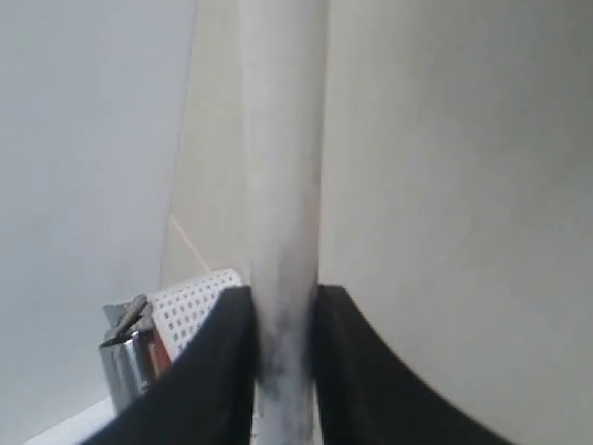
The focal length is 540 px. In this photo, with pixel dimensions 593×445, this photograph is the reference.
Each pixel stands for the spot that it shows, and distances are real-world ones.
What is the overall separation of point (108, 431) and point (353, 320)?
0.046 metres

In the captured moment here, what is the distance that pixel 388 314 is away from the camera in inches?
14.07

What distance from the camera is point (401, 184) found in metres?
0.307

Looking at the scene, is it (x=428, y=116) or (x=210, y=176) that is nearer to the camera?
(x=428, y=116)

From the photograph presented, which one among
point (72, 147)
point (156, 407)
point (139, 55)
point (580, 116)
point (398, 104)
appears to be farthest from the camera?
point (72, 147)

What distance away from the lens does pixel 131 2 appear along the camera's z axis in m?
0.376

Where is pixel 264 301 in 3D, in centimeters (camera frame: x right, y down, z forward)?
(-0.6, 1.5, 10.4)

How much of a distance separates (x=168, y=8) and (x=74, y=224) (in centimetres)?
23.9

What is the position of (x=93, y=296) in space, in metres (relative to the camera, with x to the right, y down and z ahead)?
(-0.240, 0.087, 0.648)

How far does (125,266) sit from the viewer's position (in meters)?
0.641

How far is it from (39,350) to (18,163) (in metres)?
0.329

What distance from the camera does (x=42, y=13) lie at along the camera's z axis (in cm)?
34.2

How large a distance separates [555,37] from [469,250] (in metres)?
0.113

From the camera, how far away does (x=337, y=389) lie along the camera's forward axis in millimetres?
86

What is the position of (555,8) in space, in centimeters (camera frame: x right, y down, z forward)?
(9.9, -8.2, 20.9)

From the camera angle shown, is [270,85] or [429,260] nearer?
[270,85]

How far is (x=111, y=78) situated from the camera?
41.7 centimetres

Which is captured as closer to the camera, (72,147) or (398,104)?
(398,104)

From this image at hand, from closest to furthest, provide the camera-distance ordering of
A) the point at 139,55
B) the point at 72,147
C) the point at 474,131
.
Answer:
the point at 474,131 → the point at 139,55 → the point at 72,147

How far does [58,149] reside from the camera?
441 millimetres

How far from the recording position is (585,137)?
0.713 ft

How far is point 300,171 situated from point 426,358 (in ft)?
0.915
